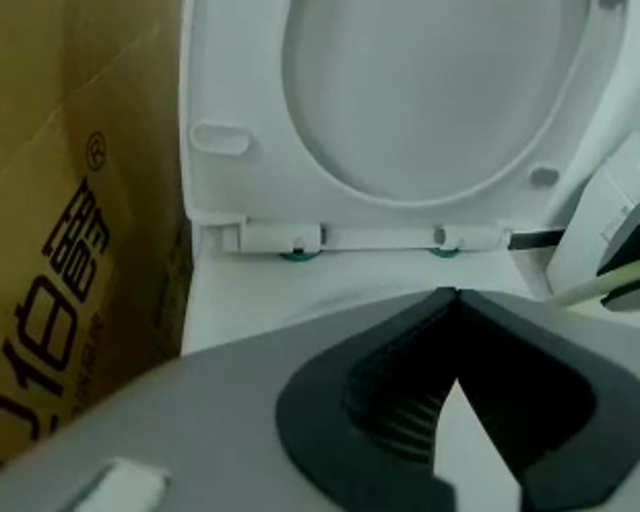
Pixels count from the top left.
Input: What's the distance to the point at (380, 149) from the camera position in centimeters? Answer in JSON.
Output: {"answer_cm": 25.0}
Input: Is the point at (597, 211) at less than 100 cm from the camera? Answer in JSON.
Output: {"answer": true}
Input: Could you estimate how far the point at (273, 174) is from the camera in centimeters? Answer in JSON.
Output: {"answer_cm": 25.0}
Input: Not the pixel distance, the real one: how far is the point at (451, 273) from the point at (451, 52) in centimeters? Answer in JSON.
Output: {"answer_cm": 24.3}
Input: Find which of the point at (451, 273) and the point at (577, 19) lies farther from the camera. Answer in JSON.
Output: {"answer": "point at (451, 273)"}
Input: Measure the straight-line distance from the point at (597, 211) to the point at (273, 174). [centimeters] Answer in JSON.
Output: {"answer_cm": 77.8}
